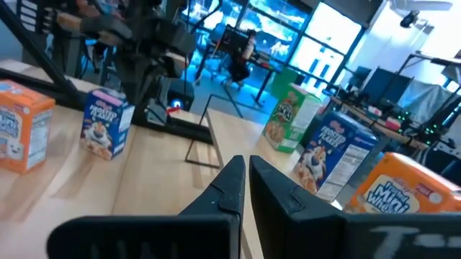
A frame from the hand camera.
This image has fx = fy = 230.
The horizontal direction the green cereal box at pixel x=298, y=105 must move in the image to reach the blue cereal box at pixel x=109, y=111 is left.
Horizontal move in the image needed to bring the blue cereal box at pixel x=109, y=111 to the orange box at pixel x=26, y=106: left.
